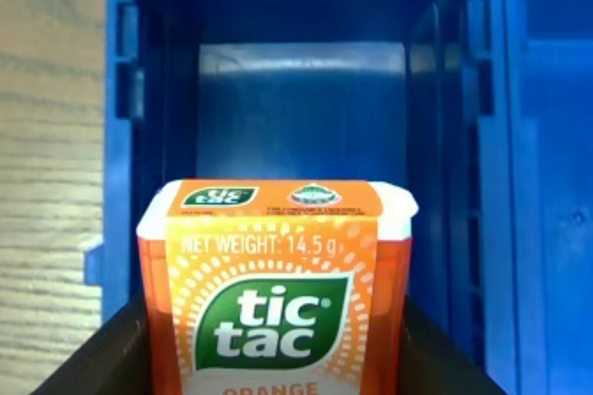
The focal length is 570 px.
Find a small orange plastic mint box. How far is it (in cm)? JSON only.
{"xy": [272, 254], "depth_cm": 7.7}
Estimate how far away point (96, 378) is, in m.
0.070
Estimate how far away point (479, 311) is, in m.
0.136
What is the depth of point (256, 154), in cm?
21.7
